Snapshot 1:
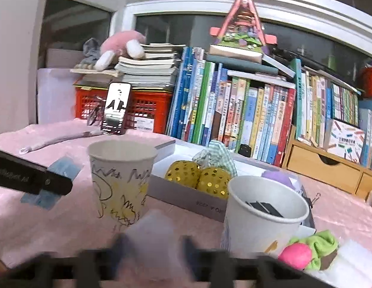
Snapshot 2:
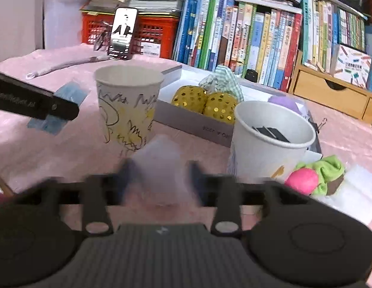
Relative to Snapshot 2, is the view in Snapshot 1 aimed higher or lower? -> Higher
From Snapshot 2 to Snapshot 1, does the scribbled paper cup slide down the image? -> Yes
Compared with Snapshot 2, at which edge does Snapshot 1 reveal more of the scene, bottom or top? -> Top
